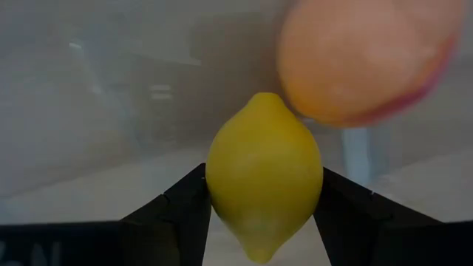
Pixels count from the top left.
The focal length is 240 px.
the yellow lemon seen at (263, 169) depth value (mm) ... 76
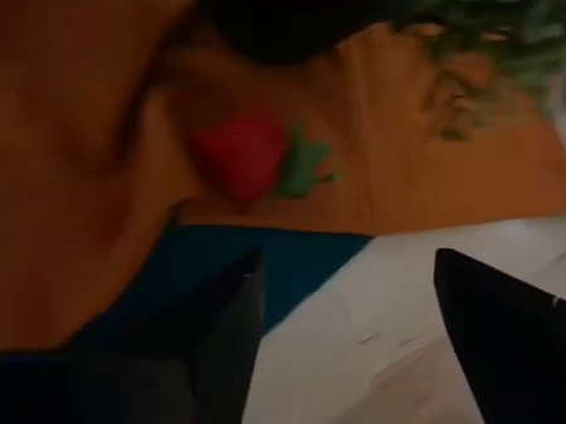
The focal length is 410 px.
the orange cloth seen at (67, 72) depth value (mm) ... 123
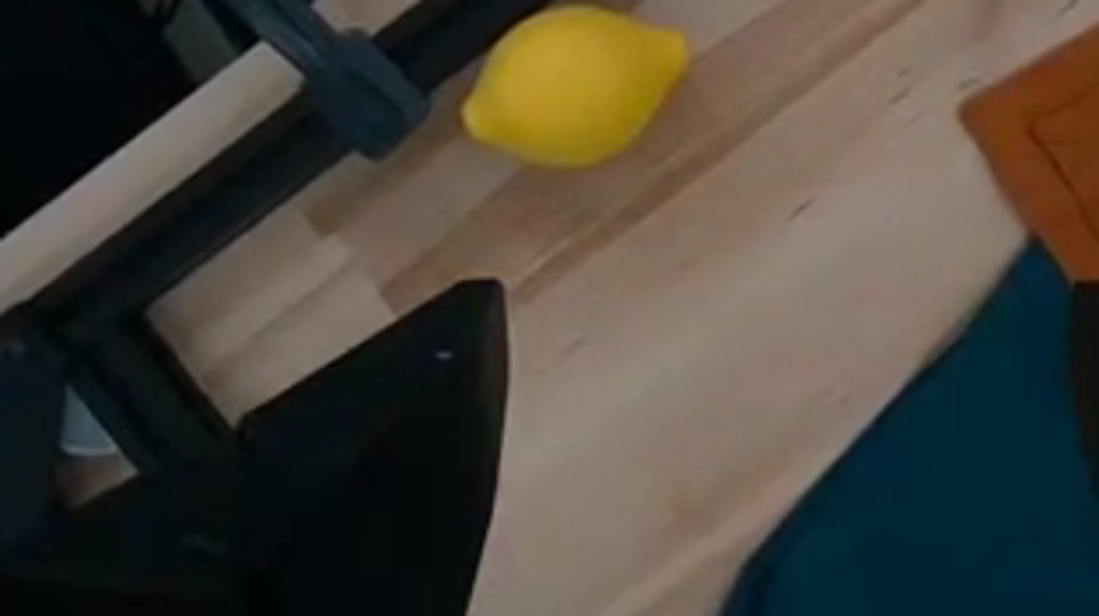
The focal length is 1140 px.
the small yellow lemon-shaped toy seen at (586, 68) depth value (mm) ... 299
